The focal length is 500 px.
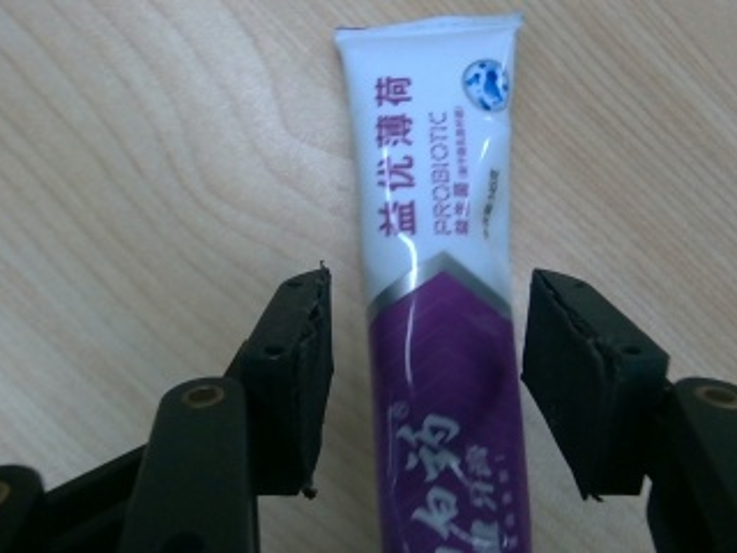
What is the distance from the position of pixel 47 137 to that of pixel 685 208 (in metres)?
0.17

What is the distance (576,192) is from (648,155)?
23 millimetres

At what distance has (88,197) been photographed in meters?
0.13

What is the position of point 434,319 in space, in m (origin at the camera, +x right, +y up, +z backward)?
(0.014, -0.009, -0.108)

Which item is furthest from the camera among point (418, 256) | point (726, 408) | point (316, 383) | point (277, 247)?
point (277, 247)

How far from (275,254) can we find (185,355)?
0.03 meters

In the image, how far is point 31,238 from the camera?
129 mm

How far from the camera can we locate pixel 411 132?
0.377ft

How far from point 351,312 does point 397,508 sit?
47mm

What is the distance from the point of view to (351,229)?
13.0cm

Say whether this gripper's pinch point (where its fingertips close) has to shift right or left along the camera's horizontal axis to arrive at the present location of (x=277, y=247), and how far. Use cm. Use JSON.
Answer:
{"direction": "left", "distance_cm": 3.7}

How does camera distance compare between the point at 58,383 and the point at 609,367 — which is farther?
the point at 58,383

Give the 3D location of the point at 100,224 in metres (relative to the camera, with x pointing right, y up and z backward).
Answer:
(-0.068, 0.013, -0.130)

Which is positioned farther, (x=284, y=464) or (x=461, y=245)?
(x=461, y=245)

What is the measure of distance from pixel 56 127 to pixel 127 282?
0.147ft

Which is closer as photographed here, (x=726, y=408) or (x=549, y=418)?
(x=726, y=408)

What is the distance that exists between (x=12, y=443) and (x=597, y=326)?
0.14m

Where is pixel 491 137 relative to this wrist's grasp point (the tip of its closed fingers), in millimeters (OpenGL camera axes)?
(16, 39, -5)

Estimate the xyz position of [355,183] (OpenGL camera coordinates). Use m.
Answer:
(-0.003, 0.024, -0.131)

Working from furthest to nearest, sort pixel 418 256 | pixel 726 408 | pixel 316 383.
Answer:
1. pixel 418 256
2. pixel 316 383
3. pixel 726 408

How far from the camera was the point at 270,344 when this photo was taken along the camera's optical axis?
0.239 feet

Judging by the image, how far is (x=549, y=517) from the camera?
0.12 m

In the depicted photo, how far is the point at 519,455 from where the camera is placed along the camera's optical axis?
10.6 centimetres

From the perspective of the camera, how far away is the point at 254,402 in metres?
0.07

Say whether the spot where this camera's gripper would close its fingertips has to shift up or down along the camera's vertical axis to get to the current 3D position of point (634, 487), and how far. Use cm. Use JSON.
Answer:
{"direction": "down", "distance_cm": 2.5}

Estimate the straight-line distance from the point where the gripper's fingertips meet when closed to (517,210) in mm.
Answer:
40

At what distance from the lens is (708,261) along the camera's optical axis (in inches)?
5.13
